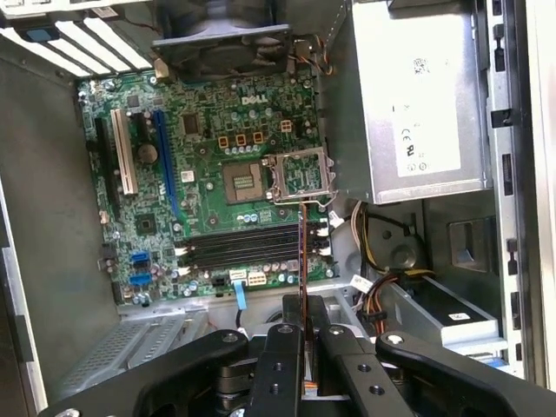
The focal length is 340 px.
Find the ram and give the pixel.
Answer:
(301, 252)

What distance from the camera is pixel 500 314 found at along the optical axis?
23.5 cm

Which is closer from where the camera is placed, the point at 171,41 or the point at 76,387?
the point at 171,41

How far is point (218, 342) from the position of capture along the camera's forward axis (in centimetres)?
10.8

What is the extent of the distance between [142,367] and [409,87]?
21.7 cm

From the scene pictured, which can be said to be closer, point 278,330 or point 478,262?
point 278,330

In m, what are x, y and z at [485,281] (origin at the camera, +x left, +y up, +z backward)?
(-0.152, -0.050, -0.251)

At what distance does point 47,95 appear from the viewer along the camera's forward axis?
1.017 ft

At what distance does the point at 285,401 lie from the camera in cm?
7.5

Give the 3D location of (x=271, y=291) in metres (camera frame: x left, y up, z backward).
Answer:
(0.008, -0.090, -0.391)

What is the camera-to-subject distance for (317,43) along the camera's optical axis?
29.2 cm

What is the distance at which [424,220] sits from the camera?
38.6 cm

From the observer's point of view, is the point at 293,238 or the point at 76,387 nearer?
the point at 76,387

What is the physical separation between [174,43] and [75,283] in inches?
9.15

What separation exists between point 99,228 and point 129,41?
7.59 inches

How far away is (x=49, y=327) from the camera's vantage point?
0.27m

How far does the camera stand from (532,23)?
0.21m

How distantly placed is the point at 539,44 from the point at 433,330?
0.20m
